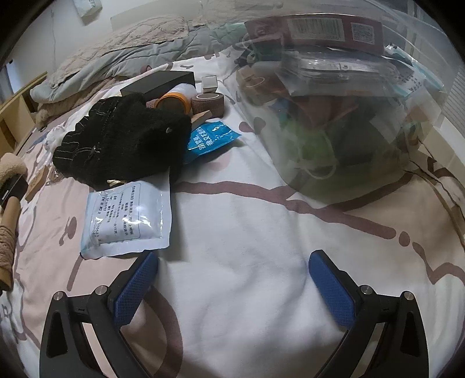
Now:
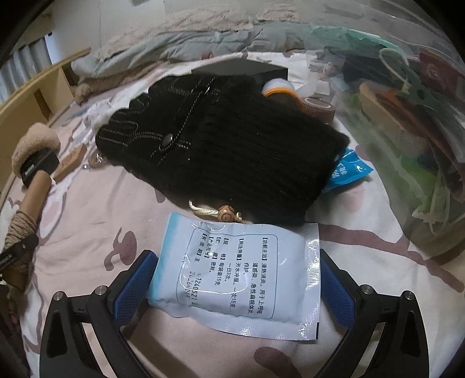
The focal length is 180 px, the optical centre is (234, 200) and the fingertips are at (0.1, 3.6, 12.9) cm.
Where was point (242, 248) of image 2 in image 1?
[122, 198]
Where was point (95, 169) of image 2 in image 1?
[55, 183]
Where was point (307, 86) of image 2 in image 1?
[201, 84]
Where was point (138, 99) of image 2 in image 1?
[80, 122]
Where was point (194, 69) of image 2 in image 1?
[122, 88]
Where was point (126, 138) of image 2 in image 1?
[71, 155]
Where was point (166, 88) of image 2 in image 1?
[95, 112]
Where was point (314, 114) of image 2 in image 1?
[201, 106]
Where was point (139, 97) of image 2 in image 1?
[81, 120]
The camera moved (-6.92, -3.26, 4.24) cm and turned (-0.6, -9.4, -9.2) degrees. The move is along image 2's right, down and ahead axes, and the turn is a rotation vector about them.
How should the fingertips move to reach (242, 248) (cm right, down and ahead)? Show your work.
Same point in image 1: (122, 198)
Lens distortion: too large to triangulate
Depth ≈ 9.4 cm
Right of the camera = (x - centre x) * depth / focal length = (242 - 234) * 9.4 / 180 = 0.4 cm
Down from the camera = (y - centre y) * depth / focal length = (248 - 200) * 9.4 / 180 = 2.5 cm
Offset = (right, down, depth) - fingertips = (0.4, 2.5, 9.4) - (0.1, 3.6, 12.9) = (0.3, -1.1, -3.5) cm
If I closed now, would that point be between the fingertips? no
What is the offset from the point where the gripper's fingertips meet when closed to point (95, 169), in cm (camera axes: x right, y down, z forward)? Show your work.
Same point in image 1: (55, 183)
Lens distortion: too large to triangulate
Depth ≈ 17.8 cm
Right of the camera ≈ -17.8 cm
Down from the camera ≈ -3.9 cm
Offset = (right, down, depth) - fingertips = (-17.8, -3.9, 17.8) - (0.1, 3.6, 12.9) = (-17.9, -7.5, 4.9) cm
If I closed now, would that point be between the fingertips? no
